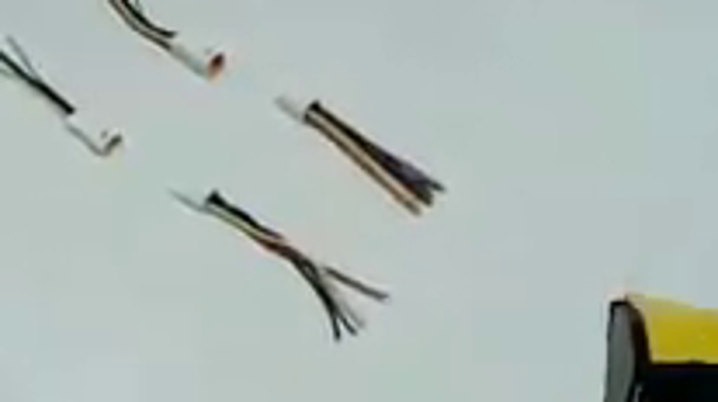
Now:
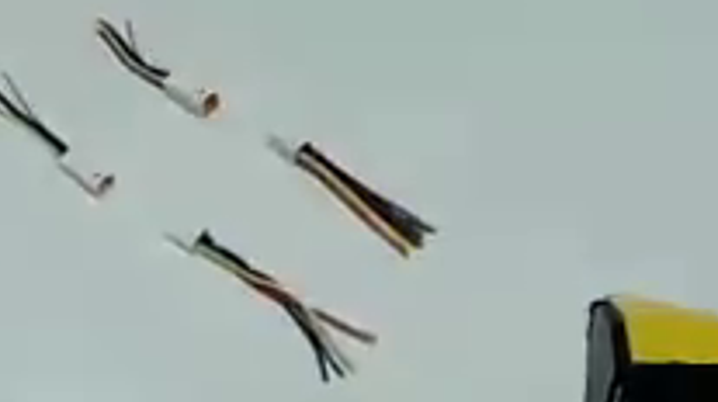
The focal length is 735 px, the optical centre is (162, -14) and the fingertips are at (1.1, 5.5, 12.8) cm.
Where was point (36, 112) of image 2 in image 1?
[42, 74]
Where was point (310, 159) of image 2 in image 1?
[319, 118]
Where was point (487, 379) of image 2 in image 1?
[500, 338]
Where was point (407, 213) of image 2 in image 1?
[417, 171]
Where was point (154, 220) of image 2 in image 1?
[161, 179]
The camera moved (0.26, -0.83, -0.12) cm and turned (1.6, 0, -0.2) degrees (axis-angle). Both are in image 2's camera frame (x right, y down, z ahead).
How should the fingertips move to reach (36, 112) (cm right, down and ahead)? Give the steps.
Same point in image 1: (42, 74)
Lens distortion: too large to triangulate
Estimated depth ≈ 34.3 cm
Right of the camera ≈ -6.0 cm
Down from the camera ≈ 6.0 cm
From the fingertips = (right, down, depth) - fingertips = (-6.0, 6.0, 34.3) - (1.1, 5.5, 12.8) = (-7.1, 0.5, 21.5) cm
Between the fingers? no
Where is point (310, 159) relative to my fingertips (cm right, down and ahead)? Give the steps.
Same point in image 1: (319, 118)
Lens distortion: too large to triangulate
Estimated depth ≈ 29.6 cm
Right of the camera ≈ 6.1 cm
Down from the camera ≈ 7.2 cm
From the fingertips = (right, down, depth) - fingertips = (6.1, 7.2, 29.6) - (1.1, 5.5, 12.8) = (5.0, 1.7, 16.8) cm
Between the fingers? no
